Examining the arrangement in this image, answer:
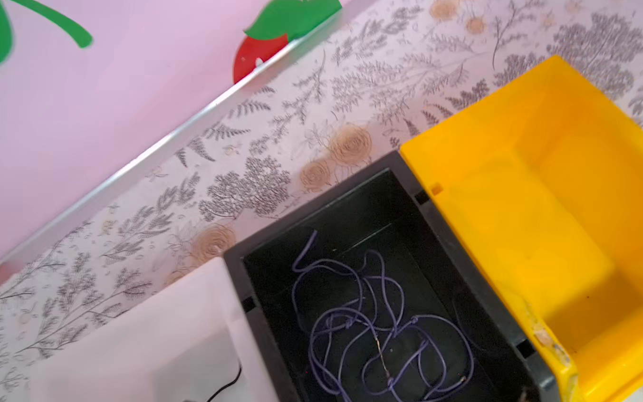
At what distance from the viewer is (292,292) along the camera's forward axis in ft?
0.78

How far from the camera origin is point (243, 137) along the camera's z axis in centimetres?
31.4

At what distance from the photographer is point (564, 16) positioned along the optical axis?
280 millimetres

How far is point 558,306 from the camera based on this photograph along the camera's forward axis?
0.19 meters

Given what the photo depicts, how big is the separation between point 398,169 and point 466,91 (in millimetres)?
147

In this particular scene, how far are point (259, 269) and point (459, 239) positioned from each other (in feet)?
0.40

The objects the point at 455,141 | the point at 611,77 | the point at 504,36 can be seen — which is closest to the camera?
the point at 455,141

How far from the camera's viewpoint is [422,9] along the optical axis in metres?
0.32

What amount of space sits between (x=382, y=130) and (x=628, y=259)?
197 mm

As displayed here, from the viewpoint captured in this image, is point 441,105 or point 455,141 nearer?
point 455,141

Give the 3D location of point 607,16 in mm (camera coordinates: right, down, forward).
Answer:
(256, -154, 270)

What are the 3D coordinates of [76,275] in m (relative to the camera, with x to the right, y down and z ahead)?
(-0.206, 0.062, 0.297)

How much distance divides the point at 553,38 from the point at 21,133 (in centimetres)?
43.8

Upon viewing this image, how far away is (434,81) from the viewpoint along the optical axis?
287 mm

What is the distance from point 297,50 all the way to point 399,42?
10.3cm

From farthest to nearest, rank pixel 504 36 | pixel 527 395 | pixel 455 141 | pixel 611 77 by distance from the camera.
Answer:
pixel 504 36 → pixel 611 77 → pixel 455 141 → pixel 527 395

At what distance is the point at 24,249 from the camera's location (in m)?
0.31

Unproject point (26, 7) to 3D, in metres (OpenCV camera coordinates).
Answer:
(-0.187, -0.115, 0.245)

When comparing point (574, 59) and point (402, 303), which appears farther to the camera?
point (574, 59)

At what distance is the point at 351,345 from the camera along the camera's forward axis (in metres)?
0.21

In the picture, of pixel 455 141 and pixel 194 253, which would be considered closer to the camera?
pixel 455 141

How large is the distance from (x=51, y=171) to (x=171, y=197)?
88mm

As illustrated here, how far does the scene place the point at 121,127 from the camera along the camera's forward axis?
0.31m
